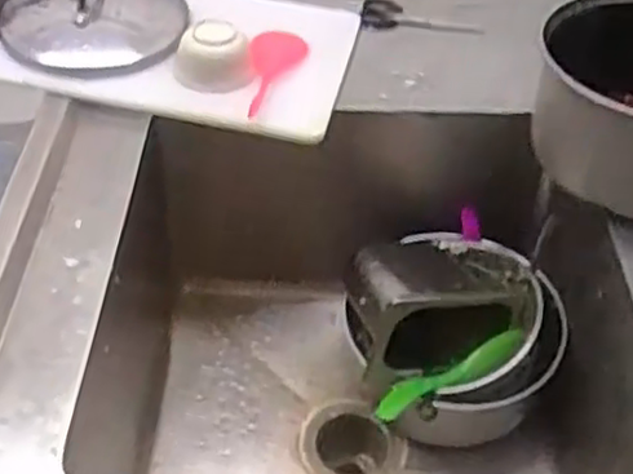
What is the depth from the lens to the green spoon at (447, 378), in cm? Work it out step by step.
Edges: (374, 412), (522, 338)
Real size across the view ~ 16.9 cm
Size in the image = sqrt((522 - 374)**2 + (412 - 338)**2) = 165 px
Focal length ~ 860 px
Distance = focal length * real size / size in the image = 860 * 16.9 / 165 = 88.1 cm
